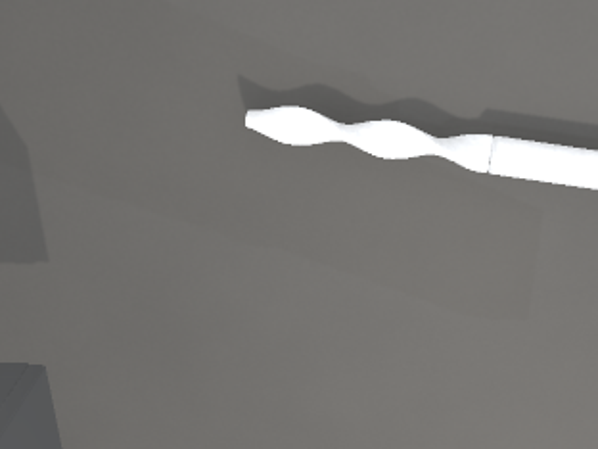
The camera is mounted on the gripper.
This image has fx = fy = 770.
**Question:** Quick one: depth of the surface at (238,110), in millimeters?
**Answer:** Maybe 121 millimeters.

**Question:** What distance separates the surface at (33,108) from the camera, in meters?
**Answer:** It's roughly 0.13 meters from the lens.

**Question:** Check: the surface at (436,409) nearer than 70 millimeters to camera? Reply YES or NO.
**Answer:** NO

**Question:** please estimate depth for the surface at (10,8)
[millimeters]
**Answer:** The camera is 118 millimeters from the surface at (10,8).

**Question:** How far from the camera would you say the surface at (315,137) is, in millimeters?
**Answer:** Approximately 118 millimeters.

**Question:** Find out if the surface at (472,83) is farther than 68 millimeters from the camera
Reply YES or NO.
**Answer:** YES

